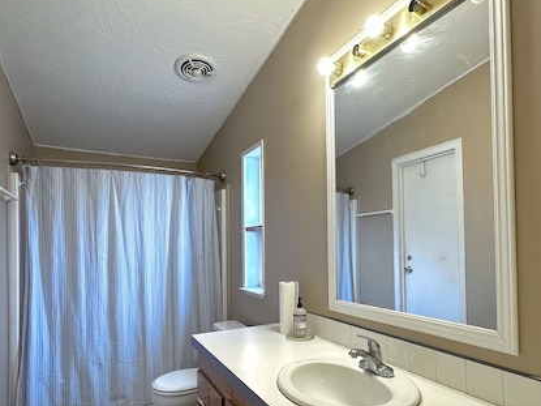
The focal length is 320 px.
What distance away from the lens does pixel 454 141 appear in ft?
3.34

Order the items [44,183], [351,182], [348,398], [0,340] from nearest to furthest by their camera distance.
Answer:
[348,398], [351,182], [0,340], [44,183]

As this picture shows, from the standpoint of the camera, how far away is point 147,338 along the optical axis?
8.01 ft

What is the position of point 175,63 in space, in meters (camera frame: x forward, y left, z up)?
(2.19, 0.58, 0.85)

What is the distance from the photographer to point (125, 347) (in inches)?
93.5

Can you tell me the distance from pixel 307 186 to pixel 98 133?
6.78ft

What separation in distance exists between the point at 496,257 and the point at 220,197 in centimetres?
229

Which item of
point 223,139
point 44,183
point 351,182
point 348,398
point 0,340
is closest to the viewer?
point 348,398

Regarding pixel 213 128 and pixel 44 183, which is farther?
pixel 213 128

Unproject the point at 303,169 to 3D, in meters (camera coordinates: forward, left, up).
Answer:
(1.74, -0.18, 0.16)

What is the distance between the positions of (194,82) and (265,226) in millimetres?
1107

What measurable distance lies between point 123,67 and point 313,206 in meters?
1.52

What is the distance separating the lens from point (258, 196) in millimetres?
2359

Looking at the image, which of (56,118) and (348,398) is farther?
(56,118)

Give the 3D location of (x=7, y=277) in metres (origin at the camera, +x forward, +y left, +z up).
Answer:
(2.09, 1.64, -0.48)

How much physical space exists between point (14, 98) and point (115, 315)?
161cm

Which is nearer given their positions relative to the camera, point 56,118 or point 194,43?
point 194,43

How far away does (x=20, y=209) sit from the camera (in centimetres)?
229

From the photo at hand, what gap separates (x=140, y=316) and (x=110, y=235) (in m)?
0.65

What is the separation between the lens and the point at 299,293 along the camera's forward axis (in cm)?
170

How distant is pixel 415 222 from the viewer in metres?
1.14

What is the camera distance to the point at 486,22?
3.07 feet

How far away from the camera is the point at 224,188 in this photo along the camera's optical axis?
2.83 metres
